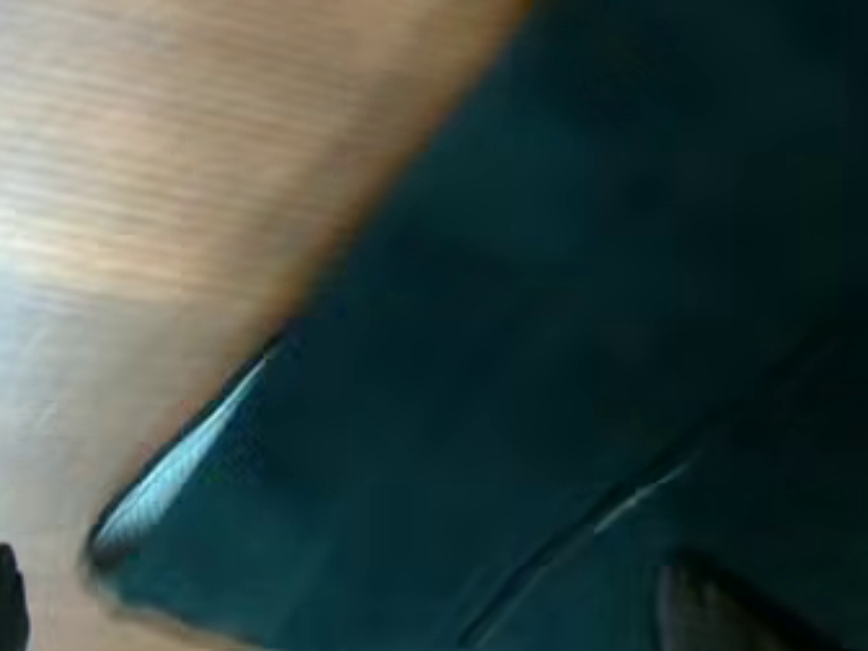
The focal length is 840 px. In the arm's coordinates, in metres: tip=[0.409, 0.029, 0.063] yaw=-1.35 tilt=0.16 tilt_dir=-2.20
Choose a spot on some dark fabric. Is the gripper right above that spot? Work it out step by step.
Dark fabric: pixel (750, 269)
Going straight down, the gripper lands at: (303, 252)
Gap right in the picture ≈ 0.088 m
Gap up in the picture ≈ -0.005 m
Picture right, in the arm's axes = (cos(yaw), sin(yaw)) = (cos(-1.35), sin(-1.35)) = (0.219, -0.976)
Picture up, in the arm's axes = (-sin(yaw), cos(yaw)) = (0.976, 0.219)
Move = gap right × picture right + gap up × picture up = 0.088 × (0.219, -0.976) + (-0.005) × (0.976, 0.219) = (0.014, -0.087) m
New position = tip + move = (0.409, 0.029) + (0.014, -0.087) = (0.423, -0.058) m
Distance to move = √(0.014² + (-0.087)²) = 0.088 m
Lined up (within 0.02 m)? 0.088 ≥ 0.02, so no
